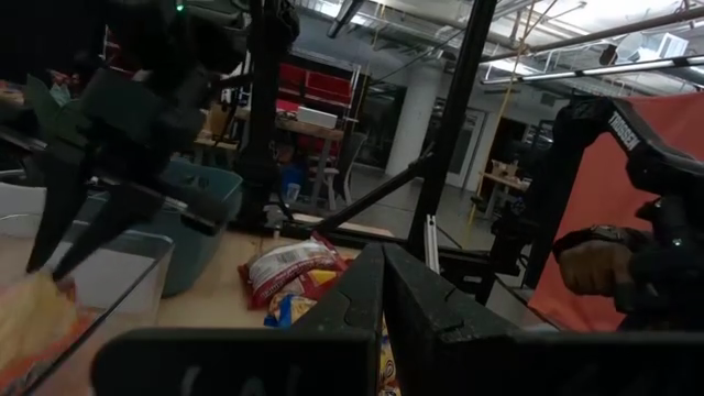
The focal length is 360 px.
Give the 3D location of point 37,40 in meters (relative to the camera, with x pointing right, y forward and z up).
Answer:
(-2.635, 2.936, 1.339)

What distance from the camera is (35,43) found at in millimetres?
2938

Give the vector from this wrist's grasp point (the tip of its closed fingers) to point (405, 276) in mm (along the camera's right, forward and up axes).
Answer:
(1, -29, 2)

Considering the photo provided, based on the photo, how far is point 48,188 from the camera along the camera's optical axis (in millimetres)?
241

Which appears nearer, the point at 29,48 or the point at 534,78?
the point at 29,48

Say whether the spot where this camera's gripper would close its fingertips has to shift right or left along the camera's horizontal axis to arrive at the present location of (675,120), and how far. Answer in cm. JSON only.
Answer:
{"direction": "right", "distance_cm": 183.1}

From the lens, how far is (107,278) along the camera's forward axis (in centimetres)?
37.4

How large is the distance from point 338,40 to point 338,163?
2.557 m

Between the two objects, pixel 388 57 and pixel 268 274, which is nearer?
pixel 268 274

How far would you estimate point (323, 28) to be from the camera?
4.689 m

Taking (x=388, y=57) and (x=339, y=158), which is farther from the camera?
(x=388, y=57)

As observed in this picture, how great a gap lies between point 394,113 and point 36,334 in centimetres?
489.7

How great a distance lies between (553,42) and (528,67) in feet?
1.952

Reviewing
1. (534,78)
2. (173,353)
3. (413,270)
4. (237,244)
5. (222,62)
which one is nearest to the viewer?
(173,353)

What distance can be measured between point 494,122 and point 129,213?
4.834 meters

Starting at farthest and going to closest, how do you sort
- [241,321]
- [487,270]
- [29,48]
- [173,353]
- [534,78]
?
[534,78]
[29,48]
[487,270]
[241,321]
[173,353]

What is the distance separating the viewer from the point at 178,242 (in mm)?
412

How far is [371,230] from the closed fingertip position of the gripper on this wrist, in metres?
0.708

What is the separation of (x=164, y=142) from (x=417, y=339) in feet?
0.821

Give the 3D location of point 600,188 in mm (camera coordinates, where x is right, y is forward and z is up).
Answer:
(1628, 2341, 82)

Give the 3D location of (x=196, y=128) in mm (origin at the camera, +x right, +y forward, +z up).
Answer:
(-121, 270, 56)

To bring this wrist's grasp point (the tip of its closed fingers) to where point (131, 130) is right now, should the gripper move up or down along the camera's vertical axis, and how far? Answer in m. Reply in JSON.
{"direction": "up", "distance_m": 0.067}

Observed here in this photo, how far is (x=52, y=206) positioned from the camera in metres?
0.241

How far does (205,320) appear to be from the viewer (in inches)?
16.48

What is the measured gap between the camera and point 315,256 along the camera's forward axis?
0.491m

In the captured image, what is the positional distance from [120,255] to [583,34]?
4683 millimetres

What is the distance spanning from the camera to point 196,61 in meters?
0.287
